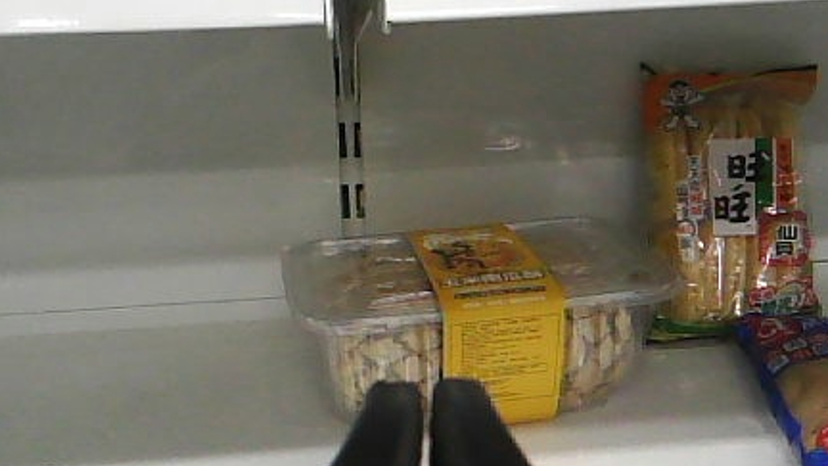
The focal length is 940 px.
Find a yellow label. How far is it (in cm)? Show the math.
Position in the image: (497, 292)
Opposite edges: (443, 334), (564, 305)
Size in the image = √((564 − 443)² + (334 − 305)²) = 124 px
Actual size ≈ 7.3 cm
Distance = focal length × actual size / size in the image = 940 × 7.3 / 124 = 55.3 cm
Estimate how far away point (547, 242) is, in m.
0.646
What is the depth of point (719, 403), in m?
0.611
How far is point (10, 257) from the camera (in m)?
0.732
